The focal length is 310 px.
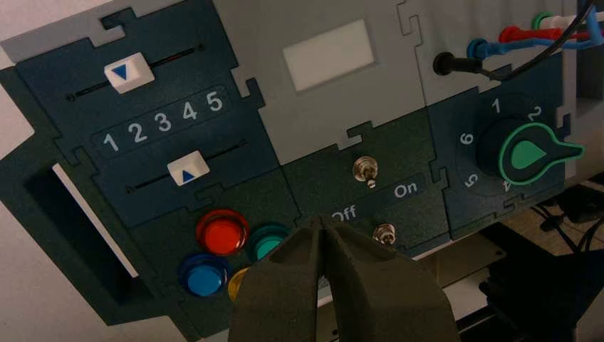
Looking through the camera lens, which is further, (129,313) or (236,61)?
(129,313)

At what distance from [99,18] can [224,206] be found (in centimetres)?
11.6

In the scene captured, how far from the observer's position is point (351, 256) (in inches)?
3.65

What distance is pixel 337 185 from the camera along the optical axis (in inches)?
7.90

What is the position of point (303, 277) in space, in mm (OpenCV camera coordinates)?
(1, 28, 81)

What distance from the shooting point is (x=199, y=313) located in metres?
0.214

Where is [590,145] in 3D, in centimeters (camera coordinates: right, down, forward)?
(26.4, -2.4, 27.8)

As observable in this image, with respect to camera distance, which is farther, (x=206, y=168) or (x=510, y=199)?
(x=510, y=199)

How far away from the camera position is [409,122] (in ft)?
0.643

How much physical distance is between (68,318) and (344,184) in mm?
200

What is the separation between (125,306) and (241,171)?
0.120 m

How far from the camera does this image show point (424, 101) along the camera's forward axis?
194 millimetres

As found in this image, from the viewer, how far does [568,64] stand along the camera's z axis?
0.204 m

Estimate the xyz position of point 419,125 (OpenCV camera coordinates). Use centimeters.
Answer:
(7.6, -3.0, 19.8)

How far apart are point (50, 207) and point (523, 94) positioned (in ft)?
0.992

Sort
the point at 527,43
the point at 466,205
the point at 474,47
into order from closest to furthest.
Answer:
the point at 527,43 → the point at 474,47 → the point at 466,205

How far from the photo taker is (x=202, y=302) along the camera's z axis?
0.211m

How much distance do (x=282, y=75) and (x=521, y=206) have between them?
0.208 m

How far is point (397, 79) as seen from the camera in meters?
0.185

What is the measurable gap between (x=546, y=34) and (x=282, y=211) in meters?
0.176

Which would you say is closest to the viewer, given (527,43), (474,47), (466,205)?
(527,43)

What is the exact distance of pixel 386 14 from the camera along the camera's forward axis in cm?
17.2
